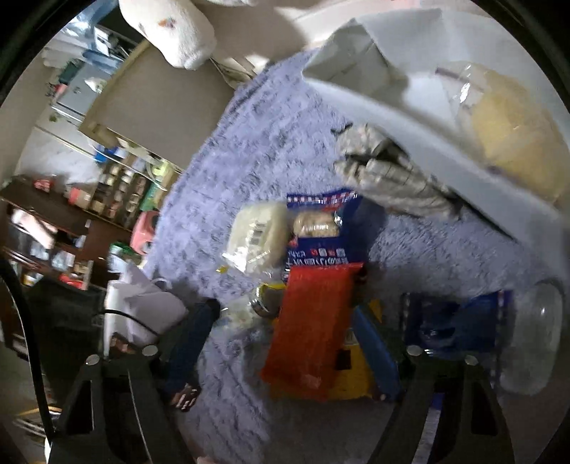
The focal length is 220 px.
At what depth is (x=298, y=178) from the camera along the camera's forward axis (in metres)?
0.254

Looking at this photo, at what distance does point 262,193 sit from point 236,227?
78 mm

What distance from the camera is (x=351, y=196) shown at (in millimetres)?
167

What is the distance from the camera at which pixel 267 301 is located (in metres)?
0.202

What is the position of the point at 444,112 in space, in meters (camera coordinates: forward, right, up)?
(0.143, 0.164, 0.137)

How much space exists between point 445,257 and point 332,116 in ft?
0.714

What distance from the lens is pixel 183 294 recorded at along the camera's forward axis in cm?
35.3

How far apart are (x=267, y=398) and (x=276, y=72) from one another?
1.900ft

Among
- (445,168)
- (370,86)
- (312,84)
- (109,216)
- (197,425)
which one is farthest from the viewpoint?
(109,216)

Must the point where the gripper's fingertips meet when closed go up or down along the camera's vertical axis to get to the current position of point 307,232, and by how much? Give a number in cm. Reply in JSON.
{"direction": "up", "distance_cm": 4.9}

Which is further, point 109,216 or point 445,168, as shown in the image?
point 109,216

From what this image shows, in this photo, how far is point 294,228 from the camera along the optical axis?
0.207 m

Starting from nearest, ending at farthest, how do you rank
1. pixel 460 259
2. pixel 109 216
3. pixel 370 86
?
pixel 460 259
pixel 370 86
pixel 109 216

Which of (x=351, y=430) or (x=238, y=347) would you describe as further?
(x=238, y=347)

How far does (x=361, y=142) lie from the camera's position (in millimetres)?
132

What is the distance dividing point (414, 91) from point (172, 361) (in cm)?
31.5

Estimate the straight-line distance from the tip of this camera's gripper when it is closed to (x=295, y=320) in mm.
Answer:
37

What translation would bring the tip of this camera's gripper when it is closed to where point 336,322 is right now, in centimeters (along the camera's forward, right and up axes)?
(1.3, 3.7, -1.4)

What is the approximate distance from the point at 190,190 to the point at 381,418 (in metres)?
0.523

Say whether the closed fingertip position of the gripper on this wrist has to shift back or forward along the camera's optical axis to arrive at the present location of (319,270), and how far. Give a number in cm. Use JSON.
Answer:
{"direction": "forward", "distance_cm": 4.2}

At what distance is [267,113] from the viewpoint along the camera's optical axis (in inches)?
13.70

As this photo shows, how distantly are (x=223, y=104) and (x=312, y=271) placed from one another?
0.669 meters

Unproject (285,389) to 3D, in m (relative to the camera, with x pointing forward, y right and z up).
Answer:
(0.142, 0.003, -0.108)

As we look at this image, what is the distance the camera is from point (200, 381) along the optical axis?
25.4cm

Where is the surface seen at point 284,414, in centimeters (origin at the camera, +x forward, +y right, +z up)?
(16.3, 0.2, -15.7)

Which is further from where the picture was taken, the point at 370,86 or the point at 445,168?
the point at 370,86

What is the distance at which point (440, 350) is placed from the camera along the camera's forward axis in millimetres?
103
